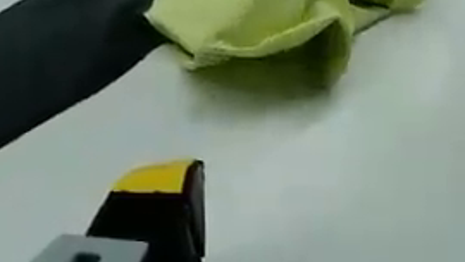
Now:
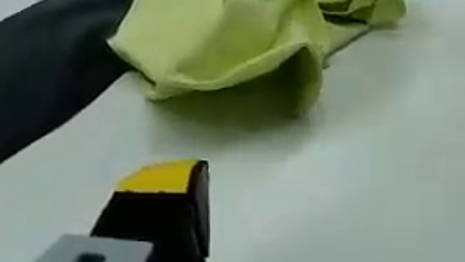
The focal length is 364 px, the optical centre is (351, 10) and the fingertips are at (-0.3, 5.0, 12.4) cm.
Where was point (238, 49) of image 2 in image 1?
[273, 21]
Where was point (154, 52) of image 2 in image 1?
[190, 24]
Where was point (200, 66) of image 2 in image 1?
[239, 34]
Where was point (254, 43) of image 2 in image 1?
[286, 17]
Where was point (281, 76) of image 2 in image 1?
[311, 49]
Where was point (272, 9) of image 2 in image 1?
out of view
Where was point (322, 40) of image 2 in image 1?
[349, 18]
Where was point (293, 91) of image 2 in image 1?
[320, 65]
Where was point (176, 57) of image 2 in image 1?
[214, 27]
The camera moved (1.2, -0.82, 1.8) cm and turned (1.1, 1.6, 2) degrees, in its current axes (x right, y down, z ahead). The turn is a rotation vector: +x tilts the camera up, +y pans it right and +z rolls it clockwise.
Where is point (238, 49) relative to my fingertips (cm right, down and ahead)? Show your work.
Same point in image 1: (273, 21)
Lens distortion: too large to triangulate
Depth by eye ≈ 24.8 cm
Right of the camera ≈ -8.0 cm
Down from the camera ≈ 2.7 cm
From the fingertips = (right, down, depth) − fingertips = (-8.0, 2.7, 24.8) − (-0.3, 5.0, 12.4) = (-7.7, -2.3, 12.4) cm
Between the fingers? no
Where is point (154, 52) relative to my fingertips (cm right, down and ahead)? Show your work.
Same point in image 1: (190, 24)
Lens distortion: too large to triangulate
Depth by eye ≈ 22.2 cm
Right of the camera ≈ -13.5 cm
Down from the camera ≈ 2.8 cm
From the fingertips = (right, down, depth) − fingertips = (-13.5, 2.8, 22.2) − (-0.3, 5.0, 12.4) = (-13.2, -2.2, 9.8) cm
Between the fingers? no
